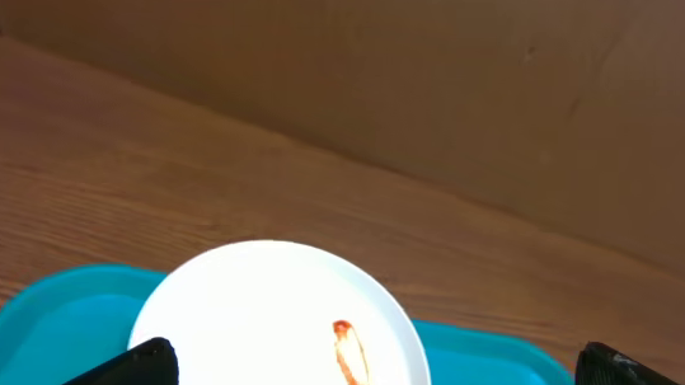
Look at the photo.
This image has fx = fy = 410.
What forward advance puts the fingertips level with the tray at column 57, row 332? That'd be 11.6 cm.
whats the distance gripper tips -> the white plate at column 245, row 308 It measures 22.3 cm.
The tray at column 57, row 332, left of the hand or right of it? Left, judging by the image.
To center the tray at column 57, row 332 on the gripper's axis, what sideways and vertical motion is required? The gripper should go 18.9 cm left and 9.7 cm down.
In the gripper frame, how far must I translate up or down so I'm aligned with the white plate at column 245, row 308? It's 11.7 cm down.
